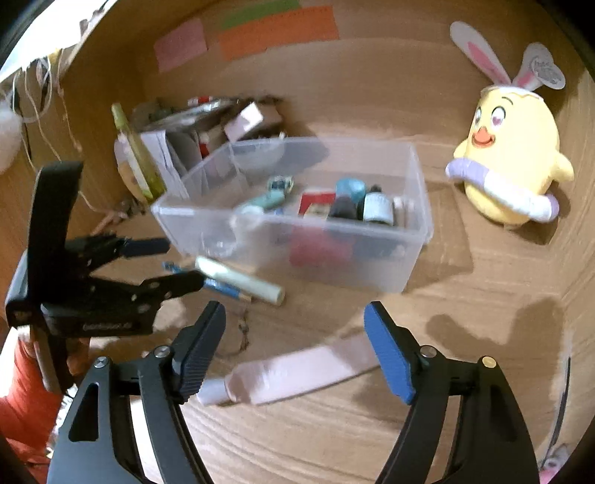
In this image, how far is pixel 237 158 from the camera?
32.3 centimetres

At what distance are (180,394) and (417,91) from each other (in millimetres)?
401

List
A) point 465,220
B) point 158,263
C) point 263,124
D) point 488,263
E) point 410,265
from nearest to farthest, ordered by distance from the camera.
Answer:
1. point 410,265
2. point 488,263
3. point 465,220
4. point 158,263
5. point 263,124

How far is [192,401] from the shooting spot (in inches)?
5.60

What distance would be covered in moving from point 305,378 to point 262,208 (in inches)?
7.92

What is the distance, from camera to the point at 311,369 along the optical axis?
143 mm

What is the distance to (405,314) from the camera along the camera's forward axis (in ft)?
0.55

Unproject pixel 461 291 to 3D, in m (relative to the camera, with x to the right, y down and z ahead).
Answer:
(0.155, 0.040, 0.168)

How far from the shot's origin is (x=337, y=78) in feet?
0.92

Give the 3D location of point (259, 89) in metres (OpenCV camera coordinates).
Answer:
(-0.058, -0.278, 0.334)

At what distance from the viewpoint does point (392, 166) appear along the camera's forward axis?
250 millimetres

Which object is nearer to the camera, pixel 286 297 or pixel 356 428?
pixel 356 428

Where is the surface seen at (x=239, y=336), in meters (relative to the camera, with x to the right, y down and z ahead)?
(-0.045, 0.075, 0.182)

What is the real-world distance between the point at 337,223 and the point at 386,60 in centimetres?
28.6

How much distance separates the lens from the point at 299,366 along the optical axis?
14.5cm

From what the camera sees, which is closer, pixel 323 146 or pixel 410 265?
pixel 410 265

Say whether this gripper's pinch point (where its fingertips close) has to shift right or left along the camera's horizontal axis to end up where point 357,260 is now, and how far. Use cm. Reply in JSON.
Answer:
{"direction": "right", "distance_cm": 4.7}

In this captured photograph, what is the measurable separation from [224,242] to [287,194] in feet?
0.43

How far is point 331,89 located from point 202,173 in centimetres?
23.5

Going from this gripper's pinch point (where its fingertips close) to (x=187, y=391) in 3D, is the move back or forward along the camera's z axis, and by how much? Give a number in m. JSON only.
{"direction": "back", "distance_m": 0.067}

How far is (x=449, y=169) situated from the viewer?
228 millimetres

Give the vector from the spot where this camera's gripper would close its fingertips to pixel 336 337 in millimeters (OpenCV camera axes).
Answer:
(33, 33, 39)

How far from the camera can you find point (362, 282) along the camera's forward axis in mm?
188

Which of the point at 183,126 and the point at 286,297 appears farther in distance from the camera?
the point at 183,126

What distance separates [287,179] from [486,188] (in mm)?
253

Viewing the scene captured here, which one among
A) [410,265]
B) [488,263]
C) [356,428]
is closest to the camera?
[356,428]

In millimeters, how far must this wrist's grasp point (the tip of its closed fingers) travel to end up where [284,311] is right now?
68
